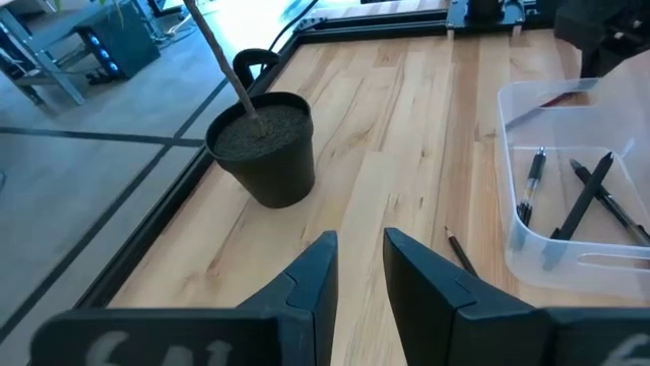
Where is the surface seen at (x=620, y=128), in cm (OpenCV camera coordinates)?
(34.4, -6.7, 38.3)

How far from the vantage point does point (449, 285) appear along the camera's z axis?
0.067 metres

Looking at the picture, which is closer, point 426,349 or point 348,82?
point 426,349

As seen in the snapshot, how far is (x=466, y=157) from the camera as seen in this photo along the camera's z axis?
40.1 centimetres

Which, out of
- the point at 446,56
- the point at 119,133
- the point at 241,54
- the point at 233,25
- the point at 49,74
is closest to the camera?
the point at 446,56

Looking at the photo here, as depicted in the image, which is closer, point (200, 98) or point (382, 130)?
point (382, 130)

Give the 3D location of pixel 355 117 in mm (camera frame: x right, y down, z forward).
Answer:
(43, -104, 501)

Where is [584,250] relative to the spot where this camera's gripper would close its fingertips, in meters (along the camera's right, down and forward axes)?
(0.169, 0.026, 0.118)

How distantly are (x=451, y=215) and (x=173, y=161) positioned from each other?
195.2 cm

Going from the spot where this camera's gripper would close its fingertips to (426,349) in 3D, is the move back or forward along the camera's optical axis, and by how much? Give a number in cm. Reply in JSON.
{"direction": "back", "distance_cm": 3.8}

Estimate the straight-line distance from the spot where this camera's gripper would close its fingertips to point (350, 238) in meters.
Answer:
0.249

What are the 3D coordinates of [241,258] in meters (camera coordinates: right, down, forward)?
(-0.097, 0.081, 0.367)

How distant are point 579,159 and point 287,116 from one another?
0.333 metres

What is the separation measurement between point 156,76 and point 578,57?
317.1 cm

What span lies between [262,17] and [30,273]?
2880 mm

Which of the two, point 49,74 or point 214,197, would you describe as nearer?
point 214,197

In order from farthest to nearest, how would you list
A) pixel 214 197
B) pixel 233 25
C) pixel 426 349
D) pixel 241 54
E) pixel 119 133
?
pixel 233 25
pixel 119 133
pixel 241 54
pixel 214 197
pixel 426 349

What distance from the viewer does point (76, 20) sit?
2.723m

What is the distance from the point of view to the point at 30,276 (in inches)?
61.48

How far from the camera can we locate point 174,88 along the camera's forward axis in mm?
2656

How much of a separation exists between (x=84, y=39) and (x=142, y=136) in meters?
1.291

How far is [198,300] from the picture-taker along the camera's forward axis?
34.1cm

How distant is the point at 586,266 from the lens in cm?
24.4

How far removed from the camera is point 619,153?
360 mm

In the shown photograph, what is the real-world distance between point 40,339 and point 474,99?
52.1 centimetres

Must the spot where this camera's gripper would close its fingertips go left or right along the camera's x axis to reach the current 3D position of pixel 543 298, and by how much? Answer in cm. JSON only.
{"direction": "right", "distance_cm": 17.2}

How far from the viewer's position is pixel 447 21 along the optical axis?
1.978 ft
